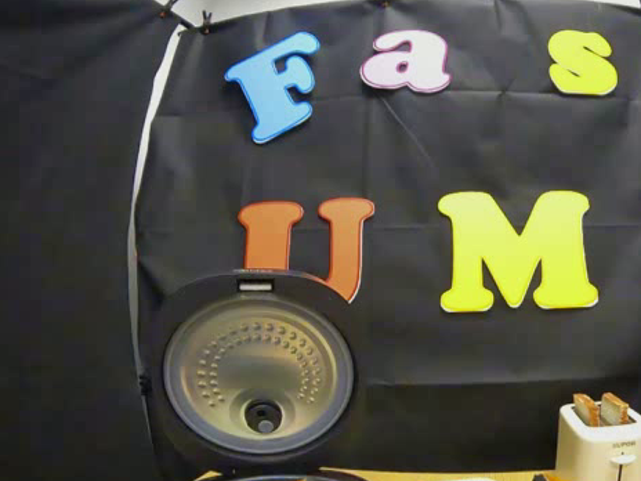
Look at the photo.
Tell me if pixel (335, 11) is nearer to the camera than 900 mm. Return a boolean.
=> false
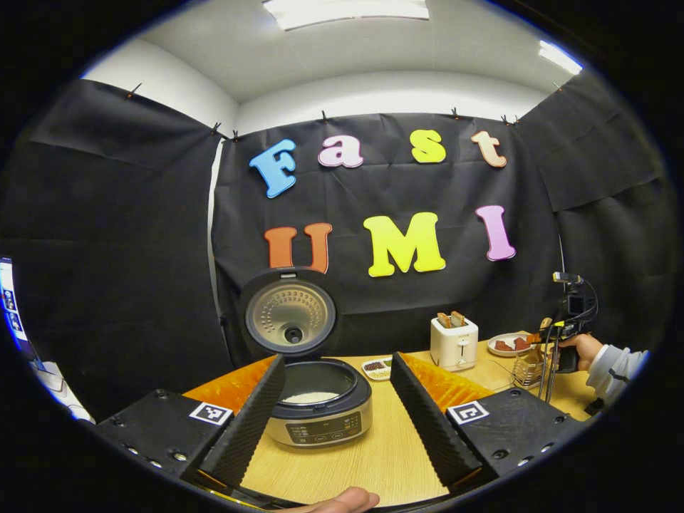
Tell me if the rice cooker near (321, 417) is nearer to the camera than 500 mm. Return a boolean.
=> true
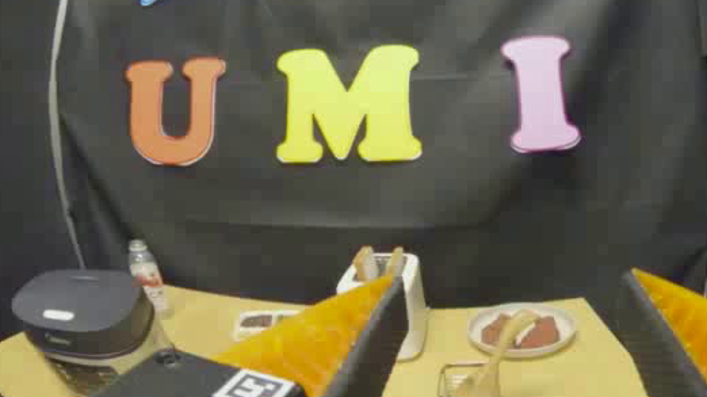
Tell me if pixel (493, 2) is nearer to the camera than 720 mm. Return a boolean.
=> false
